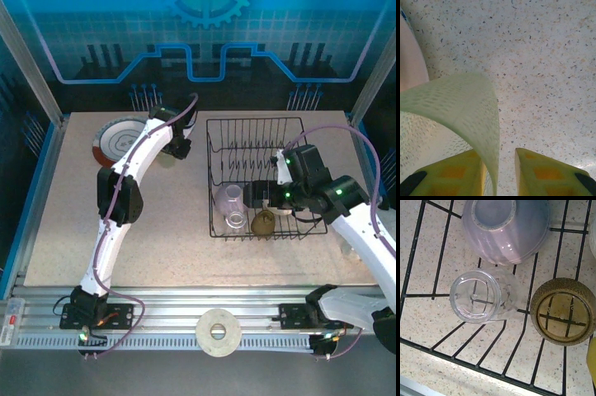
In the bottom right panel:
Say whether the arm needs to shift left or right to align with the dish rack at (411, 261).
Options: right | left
left
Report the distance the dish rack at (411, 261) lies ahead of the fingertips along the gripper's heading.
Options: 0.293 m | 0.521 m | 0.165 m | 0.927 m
0.165 m
